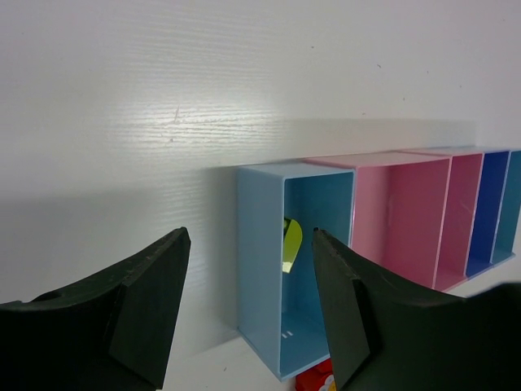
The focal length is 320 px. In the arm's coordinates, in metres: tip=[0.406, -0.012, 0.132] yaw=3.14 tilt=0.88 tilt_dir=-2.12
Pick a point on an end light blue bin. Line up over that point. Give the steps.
End light blue bin: at (275, 338)
Where the gripper would land: (172, 200)
Error right in the picture ~ 0.059 m
Error up in the picture ~ -0.110 m
Picture right, in the arm's axes = (cos(yaw), sin(yaw)) = (cos(3.14), sin(3.14)) = (-1.000, 0.002)
Picture up, in the arm's axes = (-sin(yaw), cos(yaw)) = (-0.002, -1.000)
Move = error right * picture right + error up * picture up = 0.059 * (-1.000, 0.002) + (-0.110) * (-0.002, -1.000) = (-0.059, 0.110) m
Goal = tip + move = (0.406, -0.012) + (-0.059, 0.110) = (0.347, 0.098) m
Distance to move = sqrt((-0.059)**2 + 0.110**2) = 0.125 m
Lined up before the move (within 0.02 m)? 0.125 >= 0.02, so no
